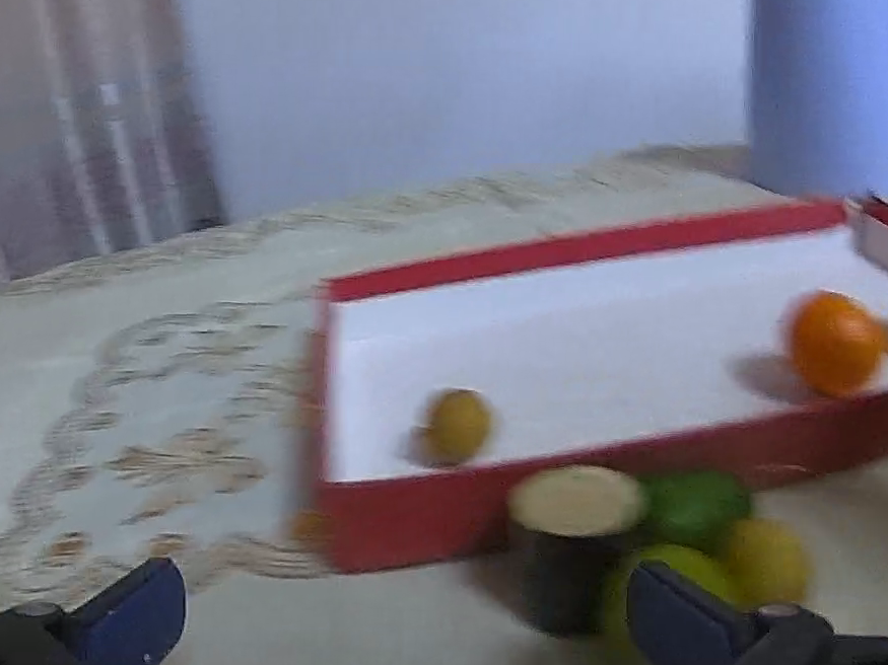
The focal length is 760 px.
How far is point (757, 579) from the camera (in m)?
0.167
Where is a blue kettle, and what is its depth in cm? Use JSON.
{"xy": [845, 95], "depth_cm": 46.6}
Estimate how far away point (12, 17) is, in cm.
90.6
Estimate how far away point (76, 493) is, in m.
0.294
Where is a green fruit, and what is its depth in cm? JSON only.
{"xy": [688, 508], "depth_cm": 19.1}
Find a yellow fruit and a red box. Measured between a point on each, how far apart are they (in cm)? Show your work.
Yellow fruit: pixel (457, 425), depth ~ 25.7 cm
Red box: pixel (587, 339), depth ~ 34.3 cm
Offset across the image ~ 7.5 cm
Depth offset = 34.3 - 25.7 = 8.6 cm
Distance = sqrt(offset across the image**2 + depth offset**2) = sqrt(7.5**2 + 8.6**2) = 11.4 cm
